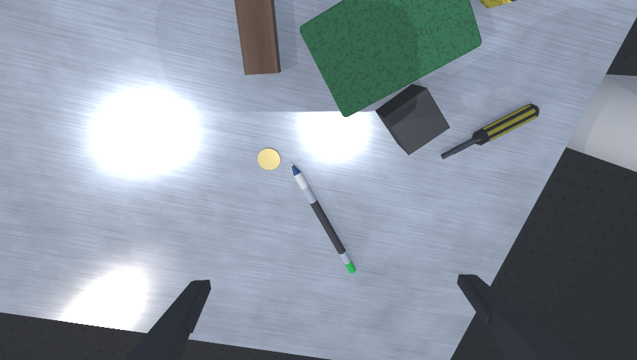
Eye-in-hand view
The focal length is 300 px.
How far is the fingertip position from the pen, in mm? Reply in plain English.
The gap from the gripper tips to the pen is around 179 millimeters.
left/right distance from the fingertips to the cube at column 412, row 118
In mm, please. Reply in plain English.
The left/right displacement of the cube at column 412, row 118 relative to the tool tip is 70 millimeters to the right.
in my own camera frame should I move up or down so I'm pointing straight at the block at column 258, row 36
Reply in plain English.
In the camera picture, the jaws need to travel toward the block at column 258, row 36 by going up.
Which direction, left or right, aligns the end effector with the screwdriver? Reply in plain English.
With the gripper as reference, the screwdriver sits to the right.
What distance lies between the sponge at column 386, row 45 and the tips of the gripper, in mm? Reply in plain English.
The sponge at column 386, row 45 sits 170 millimeters from the gripper's fingertips.
